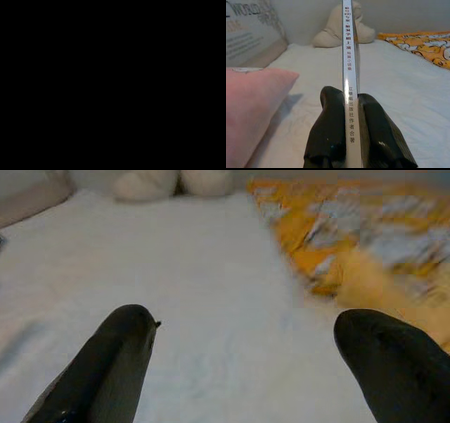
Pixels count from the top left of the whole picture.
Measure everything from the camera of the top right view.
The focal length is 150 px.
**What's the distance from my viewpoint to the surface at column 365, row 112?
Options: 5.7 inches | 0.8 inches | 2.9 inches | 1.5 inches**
2.9 inches

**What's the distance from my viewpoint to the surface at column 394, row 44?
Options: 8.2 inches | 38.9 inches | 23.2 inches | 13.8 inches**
38.9 inches

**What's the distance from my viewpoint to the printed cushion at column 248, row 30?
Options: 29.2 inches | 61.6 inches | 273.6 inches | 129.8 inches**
29.2 inches

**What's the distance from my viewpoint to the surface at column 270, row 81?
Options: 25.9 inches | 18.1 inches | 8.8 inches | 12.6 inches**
12.6 inches

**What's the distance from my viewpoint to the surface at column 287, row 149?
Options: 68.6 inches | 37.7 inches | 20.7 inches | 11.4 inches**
11.4 inches

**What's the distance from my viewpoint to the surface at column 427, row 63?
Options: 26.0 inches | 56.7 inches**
26.0 inches

